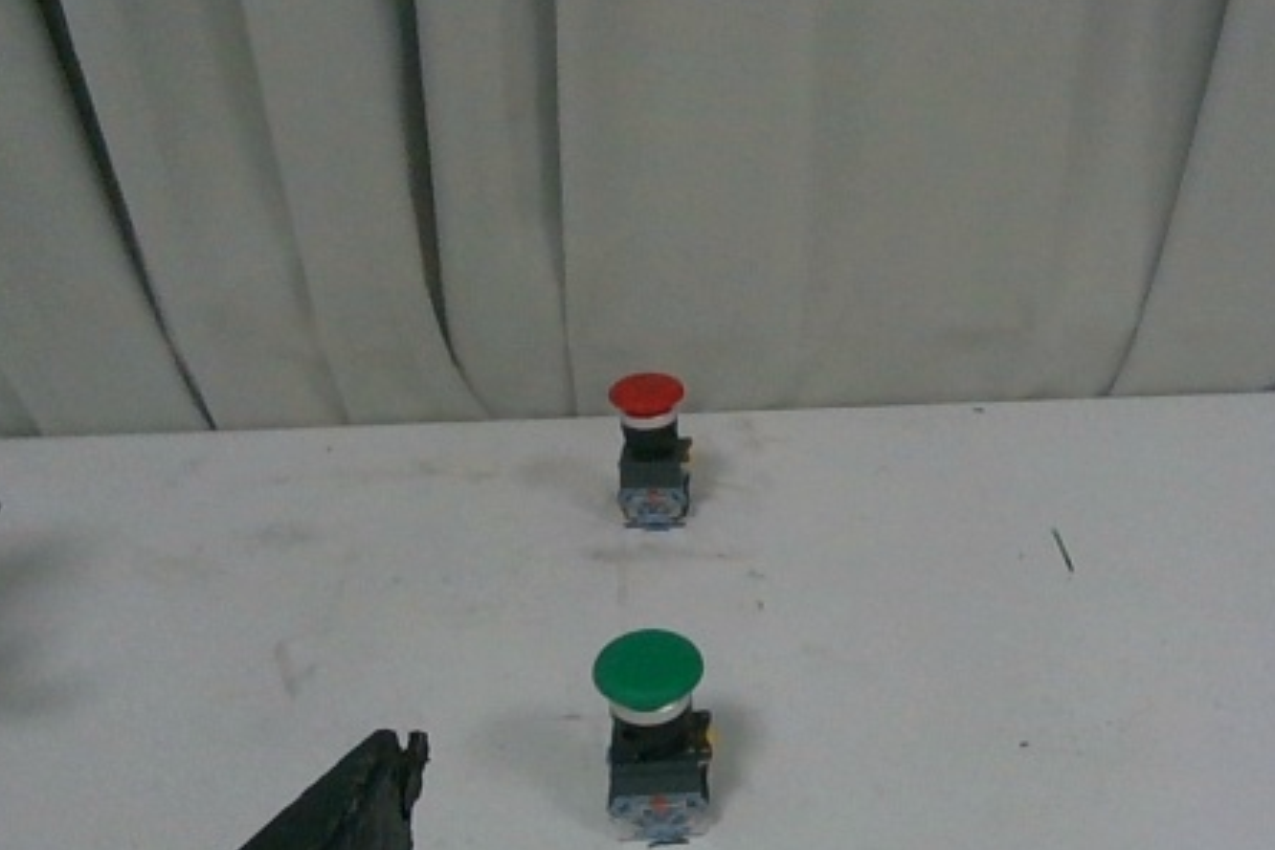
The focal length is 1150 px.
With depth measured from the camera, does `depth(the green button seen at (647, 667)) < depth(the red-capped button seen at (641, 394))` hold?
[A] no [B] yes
B
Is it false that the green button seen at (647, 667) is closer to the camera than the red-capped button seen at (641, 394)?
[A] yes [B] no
B
